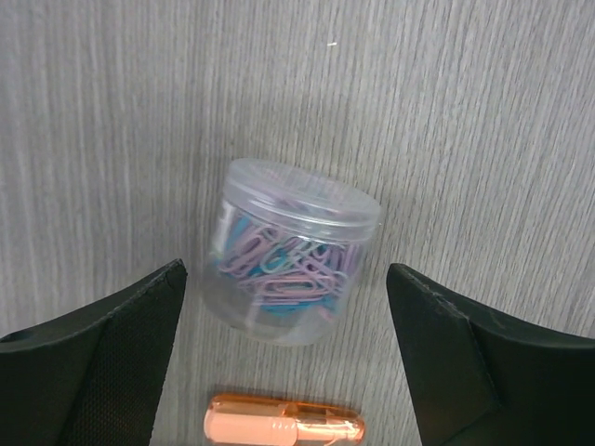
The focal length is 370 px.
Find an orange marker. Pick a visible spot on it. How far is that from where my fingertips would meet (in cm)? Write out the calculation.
Where the fingertips would meet: at (290, 269), depth ~ 14.9 cm
Orange marker: at (284, 423), depth ~ 18.9 cm
Forward = object depth - fingertip depth = 18.9 - 14.9 = 4.0 cm
Right of the fingertips ~ -0.4 cm
Down from the fingertips ~ 8.5 cm
Total distance = sqrt(forward**2 + right**2 + down**2) = sqrt(4.0**2 + (-0.4)**2 + 8.5**2) = 9.4 cm
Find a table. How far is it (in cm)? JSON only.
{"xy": [465, 111], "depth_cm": 15.8}
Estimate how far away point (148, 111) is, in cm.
16.2
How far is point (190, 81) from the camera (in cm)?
15.9
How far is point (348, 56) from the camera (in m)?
0.154
